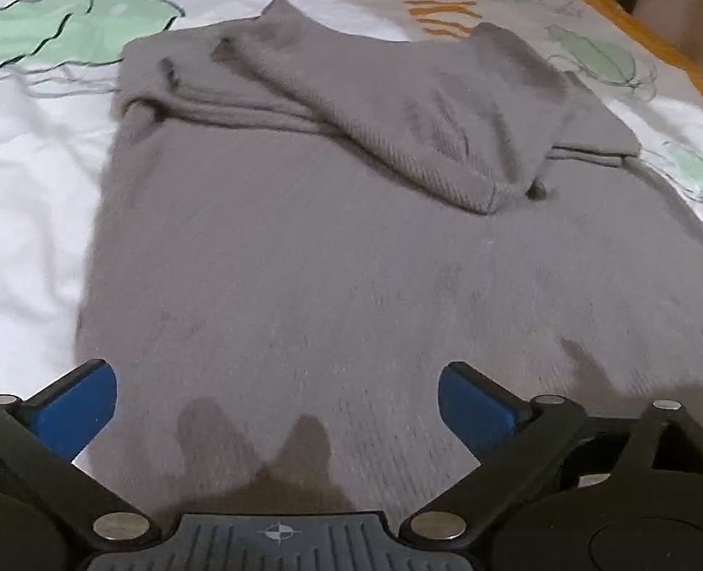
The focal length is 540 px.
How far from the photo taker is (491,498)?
0.070 metres

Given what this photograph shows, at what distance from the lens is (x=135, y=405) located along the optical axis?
0.165m

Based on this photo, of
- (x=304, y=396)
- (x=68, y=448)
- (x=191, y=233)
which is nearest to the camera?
(x=68, y=448)

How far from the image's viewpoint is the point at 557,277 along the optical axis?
0.916 ft

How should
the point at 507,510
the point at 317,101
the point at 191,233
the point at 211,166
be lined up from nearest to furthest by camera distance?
the point at 507,510
the point at 191,233
the point at 211,166
the point at 317,101

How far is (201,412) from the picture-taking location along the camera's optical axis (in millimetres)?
171

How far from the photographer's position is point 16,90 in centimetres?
29.9

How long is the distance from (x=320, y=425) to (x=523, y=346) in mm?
106

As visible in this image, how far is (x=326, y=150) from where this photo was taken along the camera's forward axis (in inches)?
12.22

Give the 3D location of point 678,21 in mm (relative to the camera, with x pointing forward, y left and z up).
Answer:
(819, -669, 492)

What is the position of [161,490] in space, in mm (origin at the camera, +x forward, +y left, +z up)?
(148, 56, -64)

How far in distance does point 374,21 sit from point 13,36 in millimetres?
370

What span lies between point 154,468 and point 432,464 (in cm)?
9.6

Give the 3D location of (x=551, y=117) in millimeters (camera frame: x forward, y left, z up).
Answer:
(383, -159, 127)

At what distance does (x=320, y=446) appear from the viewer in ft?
0.582

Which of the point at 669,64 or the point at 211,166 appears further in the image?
the point at 669,64

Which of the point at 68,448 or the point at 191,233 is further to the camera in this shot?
the point at 191,233

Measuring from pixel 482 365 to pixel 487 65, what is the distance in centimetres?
29.2

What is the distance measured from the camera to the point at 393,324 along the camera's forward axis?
0.226 m

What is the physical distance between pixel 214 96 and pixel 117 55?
0.439 feet

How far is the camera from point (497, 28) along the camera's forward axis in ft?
1.439

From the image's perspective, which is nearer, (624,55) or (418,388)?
(418,388)

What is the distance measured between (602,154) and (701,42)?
68.2 cm
